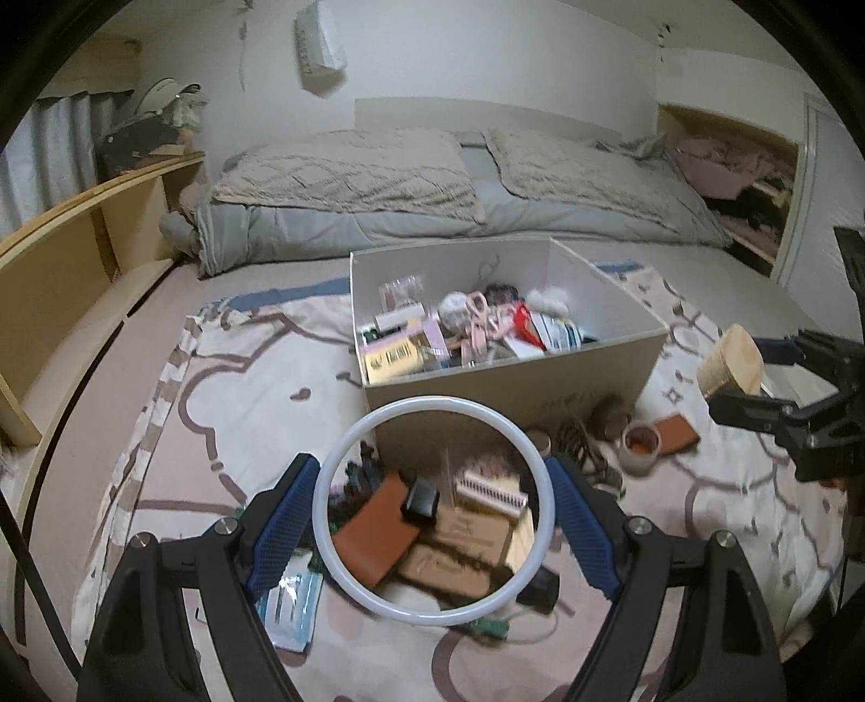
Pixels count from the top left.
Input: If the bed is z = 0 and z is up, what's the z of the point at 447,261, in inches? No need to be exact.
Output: 3
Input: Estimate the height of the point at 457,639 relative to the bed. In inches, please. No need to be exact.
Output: 0
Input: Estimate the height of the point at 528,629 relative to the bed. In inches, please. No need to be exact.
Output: 0
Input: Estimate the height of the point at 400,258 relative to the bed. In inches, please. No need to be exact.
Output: 3
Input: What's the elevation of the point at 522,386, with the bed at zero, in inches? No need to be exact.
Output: 3
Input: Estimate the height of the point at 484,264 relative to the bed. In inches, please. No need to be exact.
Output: 3
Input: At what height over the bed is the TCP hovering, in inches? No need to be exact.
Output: 6
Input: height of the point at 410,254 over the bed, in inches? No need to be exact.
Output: 3
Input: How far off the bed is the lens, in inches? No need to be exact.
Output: 10
